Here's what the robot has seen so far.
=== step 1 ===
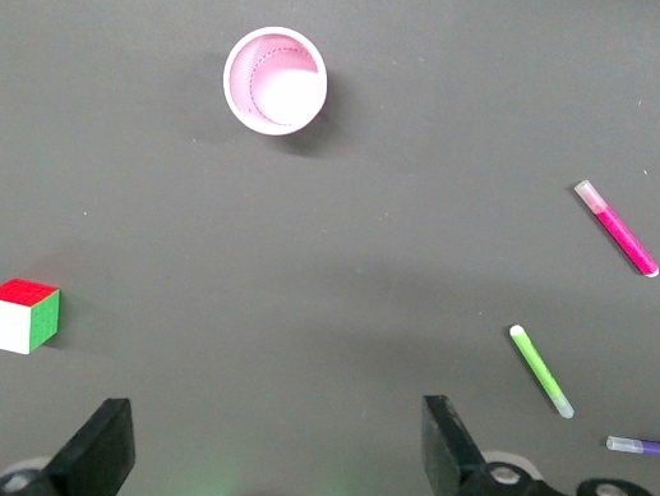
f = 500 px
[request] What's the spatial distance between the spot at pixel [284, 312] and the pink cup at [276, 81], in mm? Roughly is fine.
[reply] Approx. 261 mm.
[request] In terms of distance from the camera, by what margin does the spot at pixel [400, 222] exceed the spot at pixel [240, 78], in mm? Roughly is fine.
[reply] Approx. 95 mm.
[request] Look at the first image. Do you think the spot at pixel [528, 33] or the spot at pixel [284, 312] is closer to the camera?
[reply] The spot at pixel [528, 33].
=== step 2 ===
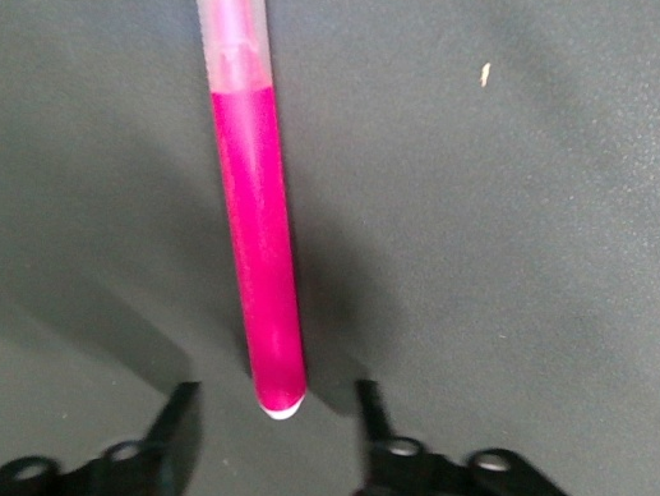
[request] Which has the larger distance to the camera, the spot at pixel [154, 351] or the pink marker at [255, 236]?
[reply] The spot at pixel [154, 351].
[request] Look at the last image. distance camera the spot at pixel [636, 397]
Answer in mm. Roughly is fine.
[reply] Approx. 154 mm.
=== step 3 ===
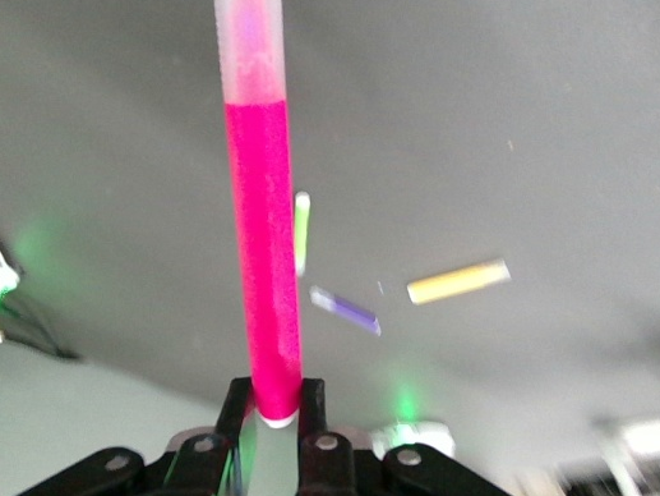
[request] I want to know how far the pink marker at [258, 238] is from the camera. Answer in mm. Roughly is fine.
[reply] Approx. 121 mm.
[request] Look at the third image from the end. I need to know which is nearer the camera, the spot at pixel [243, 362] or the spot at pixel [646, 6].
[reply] The spot at pixel [646, 6].
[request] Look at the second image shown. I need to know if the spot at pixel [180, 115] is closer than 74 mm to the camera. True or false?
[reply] False.
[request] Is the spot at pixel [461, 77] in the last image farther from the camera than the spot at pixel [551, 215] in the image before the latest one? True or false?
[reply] True.
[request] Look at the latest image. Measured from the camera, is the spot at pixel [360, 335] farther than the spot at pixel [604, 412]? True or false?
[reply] False.
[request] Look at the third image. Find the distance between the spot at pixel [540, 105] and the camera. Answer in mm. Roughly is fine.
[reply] Approx. 449 mm.
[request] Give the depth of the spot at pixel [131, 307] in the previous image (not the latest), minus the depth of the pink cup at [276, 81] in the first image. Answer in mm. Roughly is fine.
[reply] -358 mm.
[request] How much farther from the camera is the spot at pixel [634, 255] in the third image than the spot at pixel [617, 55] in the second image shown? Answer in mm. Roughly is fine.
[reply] 520 mm.
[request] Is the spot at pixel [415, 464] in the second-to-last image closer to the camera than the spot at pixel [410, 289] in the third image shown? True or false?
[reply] True.
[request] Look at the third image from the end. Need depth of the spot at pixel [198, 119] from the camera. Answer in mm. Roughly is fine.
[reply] Approx. 532 mm.
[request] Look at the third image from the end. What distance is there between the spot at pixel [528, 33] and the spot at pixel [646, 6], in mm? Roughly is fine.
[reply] Approx. 112 mm.
